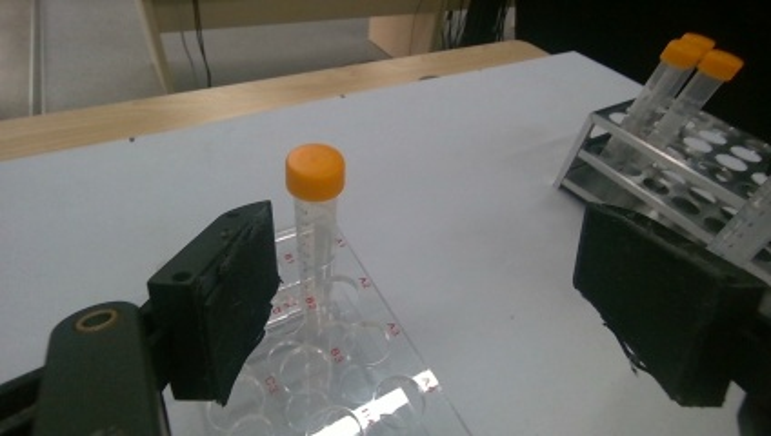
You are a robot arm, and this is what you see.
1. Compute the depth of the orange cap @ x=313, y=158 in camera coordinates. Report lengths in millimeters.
140
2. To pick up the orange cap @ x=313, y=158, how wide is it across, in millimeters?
20
